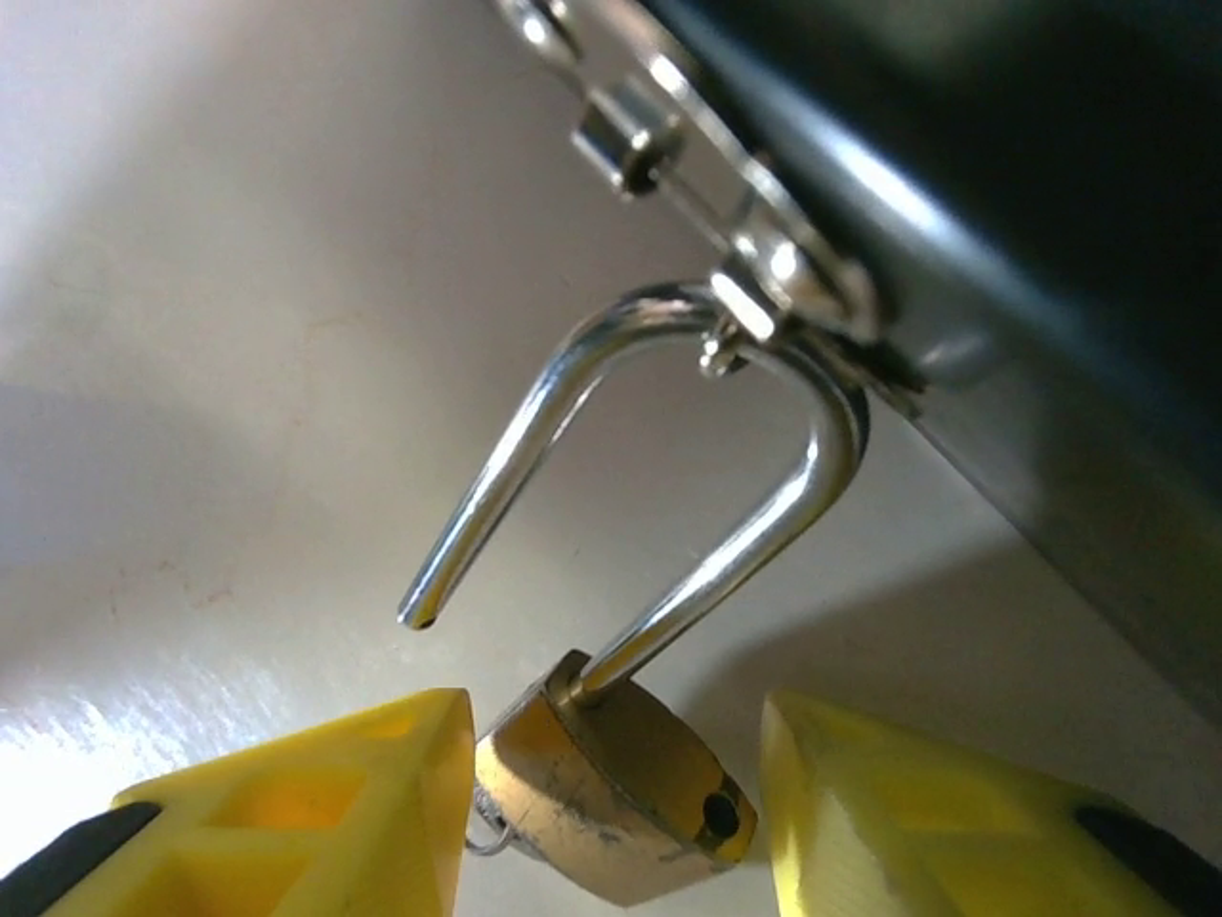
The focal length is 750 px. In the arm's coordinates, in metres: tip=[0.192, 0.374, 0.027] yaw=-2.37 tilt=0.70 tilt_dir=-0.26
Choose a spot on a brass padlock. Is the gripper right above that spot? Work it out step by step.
Brass padlock: pixel (611, 812)
Spot straight below the gripper: (618, 726)
Error right in the image ≈ 0.004 m
Error up in the image ≈ -0.007 m
Image right, in the arm's axes = (cos(yaw), sin(yaw)) = (cos(-2.37), sin(-2.37)) = (-0.717, -0.697)
Image up, in the arm's axes = (-sin(yaw), cos(yaw)) = (0.697, -0.717)
Move = error right * image right + error up * image up = 0.004 * (-0.717, -0.697) + (-0.007) * (0.697, -0.717) = (-0.008, 0.002) m
New position = tip + move = (0.192, 0.374) + (-0.008, 0.002) = (0.184, 0.376) m
Length of the move = sqrt((-0.008)^2 + 0.002^2) = 0.008 m
Lined up (within 0.02 m)? 0.008 < 0.02, so yes
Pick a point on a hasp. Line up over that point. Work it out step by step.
Hasp: pixel (774, 285)
Spot straight below the gripper: (618, 726)
Error right in the image ≈ 0.029 m
Error up in the image ≈ 0.039 m
Image right, in the arm's axes = (cos(yaw), sin(yaw)) = (cos(-2.37), sin(-2.37)) = (-0.717, -0.697)
Image up, in the arm's axes = (-sin(yaw), cos(yaw)) = (0.697, -0.717)
Move = error right * image right + error up * image up = 0.029 * (-0.717, -0.697) + 0.039 * (0.697, -0.717) = (0.006, -0.048) m
New position = tip + move = (0.192, 0.374) + (0.006, -0.048) = (0.198, 0.326) m
Length of the move = sqrt(0.006^2 + (-0.048)^2) = 0.048 m
Lined up to begin with (within 0.02 m)? 0.048 >= 0.02, so no
